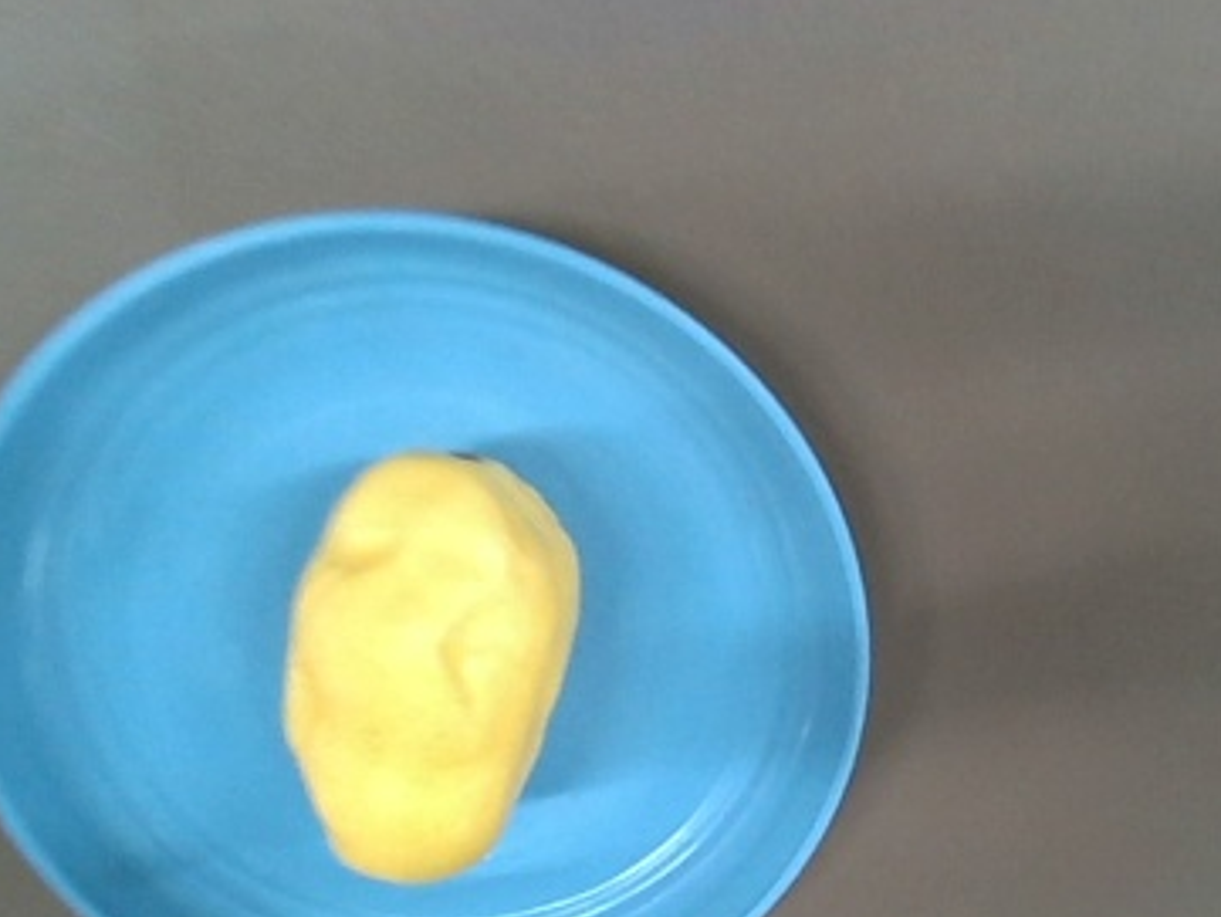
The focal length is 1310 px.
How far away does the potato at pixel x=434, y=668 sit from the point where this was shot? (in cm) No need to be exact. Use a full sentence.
The estimated depth of the potato at pixel x=434, y=668 from the camera is 25 centimeters.

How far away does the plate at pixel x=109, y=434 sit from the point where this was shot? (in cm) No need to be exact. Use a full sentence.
The estimated depth of the plate at pixel x=109, y=434 from the camera is 28 centimeters.

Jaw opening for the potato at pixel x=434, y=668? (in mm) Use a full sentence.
To fit around the potato at pixel x=434, y=668, the fingers should spread 52 millimeters.

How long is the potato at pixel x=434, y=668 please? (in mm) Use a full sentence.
In real life, the potato at pixel x=434, y=668 is about 86 millimeters long.

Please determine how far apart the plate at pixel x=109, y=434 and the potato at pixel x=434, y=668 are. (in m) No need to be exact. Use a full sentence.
The Euclidean distance from the plate at pixel x=109, y=434 to the potato at pixel x=434, y=668 measures 0.10 meters.

